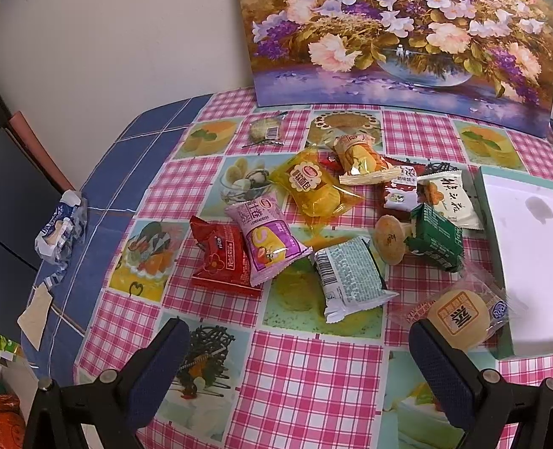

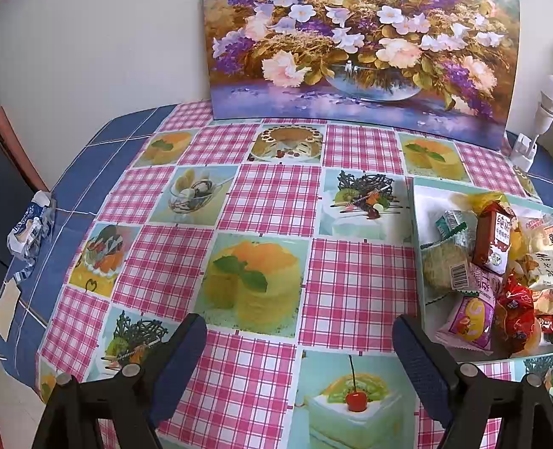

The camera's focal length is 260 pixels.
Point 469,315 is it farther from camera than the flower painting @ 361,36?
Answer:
No.
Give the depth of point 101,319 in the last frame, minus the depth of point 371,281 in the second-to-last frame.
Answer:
5.8cm.
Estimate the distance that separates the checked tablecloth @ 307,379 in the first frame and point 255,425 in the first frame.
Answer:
6.5cm.
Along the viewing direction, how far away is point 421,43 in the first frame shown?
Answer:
30.0cm.
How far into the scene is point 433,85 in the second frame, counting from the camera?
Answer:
35.0cm.
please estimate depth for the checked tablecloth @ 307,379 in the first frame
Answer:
19.8cm.
